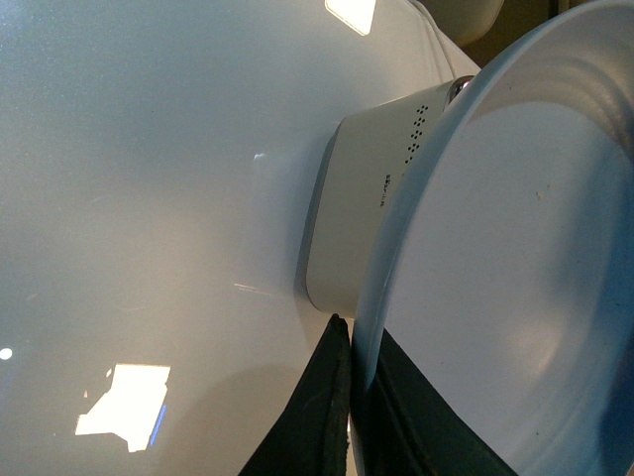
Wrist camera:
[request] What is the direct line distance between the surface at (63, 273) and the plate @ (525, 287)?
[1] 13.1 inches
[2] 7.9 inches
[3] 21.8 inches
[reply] 1
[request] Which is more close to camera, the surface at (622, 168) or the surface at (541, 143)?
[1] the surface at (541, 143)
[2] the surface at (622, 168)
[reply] 1
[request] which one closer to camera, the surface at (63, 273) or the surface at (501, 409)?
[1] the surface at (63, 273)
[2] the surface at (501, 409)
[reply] 2
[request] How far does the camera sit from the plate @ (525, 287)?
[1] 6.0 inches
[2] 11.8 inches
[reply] 1
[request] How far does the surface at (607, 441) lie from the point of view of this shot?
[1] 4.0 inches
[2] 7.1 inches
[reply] 2
